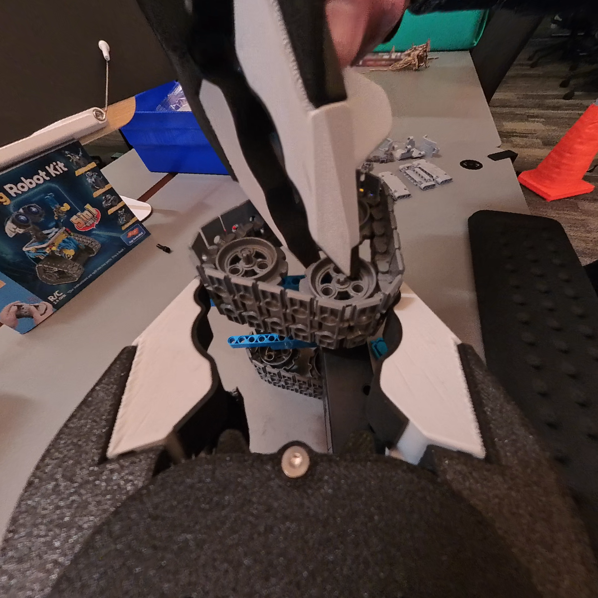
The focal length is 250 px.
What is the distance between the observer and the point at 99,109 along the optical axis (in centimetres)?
28.3

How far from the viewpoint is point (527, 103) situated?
2.406m

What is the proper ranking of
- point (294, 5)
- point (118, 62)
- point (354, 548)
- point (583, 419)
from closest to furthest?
point (354, 548), point (294, 5), point (583, 419), point (118, 62)

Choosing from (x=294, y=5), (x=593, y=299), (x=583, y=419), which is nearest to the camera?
(x=294, y=5)

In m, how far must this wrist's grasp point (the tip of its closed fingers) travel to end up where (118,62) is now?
0.385

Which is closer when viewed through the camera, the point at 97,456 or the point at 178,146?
the point at 97,456

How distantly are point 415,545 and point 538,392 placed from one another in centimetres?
21.9

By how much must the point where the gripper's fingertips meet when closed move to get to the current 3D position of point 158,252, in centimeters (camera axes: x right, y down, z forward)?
(-19.3, -5.0, 19.2)

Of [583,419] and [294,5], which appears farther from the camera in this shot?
[583,419]

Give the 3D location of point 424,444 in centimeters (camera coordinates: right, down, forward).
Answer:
(3.0, 3.5, 6.0)

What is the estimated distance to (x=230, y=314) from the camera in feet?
0.403

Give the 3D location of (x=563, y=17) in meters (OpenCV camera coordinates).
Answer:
(2.940, -3.123, 2.784)

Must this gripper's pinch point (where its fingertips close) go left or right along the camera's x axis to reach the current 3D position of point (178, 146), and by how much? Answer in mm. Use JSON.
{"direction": "left", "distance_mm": 207}

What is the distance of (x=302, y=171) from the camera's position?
0.297 feet

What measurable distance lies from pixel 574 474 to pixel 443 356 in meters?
0.173

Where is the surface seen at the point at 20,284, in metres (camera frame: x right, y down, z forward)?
(-0.291, -0.015, 0.261)

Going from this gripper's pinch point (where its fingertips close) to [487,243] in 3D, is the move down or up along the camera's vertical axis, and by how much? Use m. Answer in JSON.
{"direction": "up", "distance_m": 0.049}

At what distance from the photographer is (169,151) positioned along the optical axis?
44.5cm

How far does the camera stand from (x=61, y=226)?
28.2 centimetres

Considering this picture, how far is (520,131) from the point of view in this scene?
6.714 ft

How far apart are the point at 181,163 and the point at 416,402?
1.782 feet

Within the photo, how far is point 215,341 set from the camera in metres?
0.255

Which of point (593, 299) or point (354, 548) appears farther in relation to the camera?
point (593, 299)

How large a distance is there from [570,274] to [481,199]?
0.551ft

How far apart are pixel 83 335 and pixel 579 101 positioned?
13.016 ft

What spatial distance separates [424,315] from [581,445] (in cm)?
17.7

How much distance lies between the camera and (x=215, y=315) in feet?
0.903
